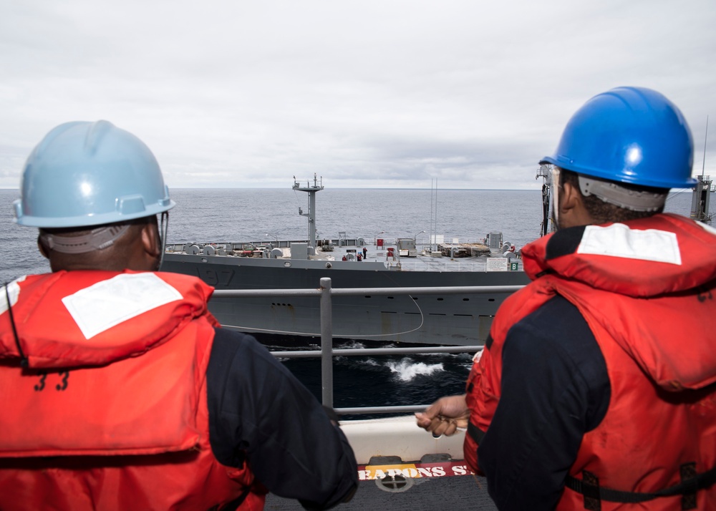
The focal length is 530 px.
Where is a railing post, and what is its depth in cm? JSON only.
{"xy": [326, 343], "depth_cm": 298.4}
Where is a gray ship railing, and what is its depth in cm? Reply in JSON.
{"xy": [359, 352], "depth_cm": 321.0}
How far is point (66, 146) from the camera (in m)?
1.63
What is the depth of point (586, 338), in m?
1.53
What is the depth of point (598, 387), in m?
1.52
